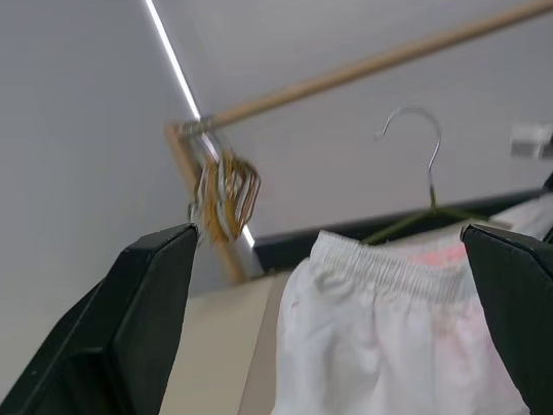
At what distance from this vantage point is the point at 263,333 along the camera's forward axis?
63.8 centimetres

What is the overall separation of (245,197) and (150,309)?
725mm

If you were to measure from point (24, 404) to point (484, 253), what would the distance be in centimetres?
9.7

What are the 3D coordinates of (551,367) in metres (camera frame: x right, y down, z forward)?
(0.049, 0.029, 0.070)

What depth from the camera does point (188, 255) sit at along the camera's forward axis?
0.323ft

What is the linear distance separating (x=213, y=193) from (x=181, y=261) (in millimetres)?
628

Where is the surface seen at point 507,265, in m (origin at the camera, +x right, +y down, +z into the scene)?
(0.050, 0.013, 0.086)

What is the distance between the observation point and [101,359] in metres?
0.063

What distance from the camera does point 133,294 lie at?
0.226 feet

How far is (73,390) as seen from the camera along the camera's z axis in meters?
0.063

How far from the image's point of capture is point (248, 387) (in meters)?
0.515

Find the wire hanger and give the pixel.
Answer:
[433, 204]

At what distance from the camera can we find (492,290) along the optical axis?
92mm

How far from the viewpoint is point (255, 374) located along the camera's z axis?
0.539 metres
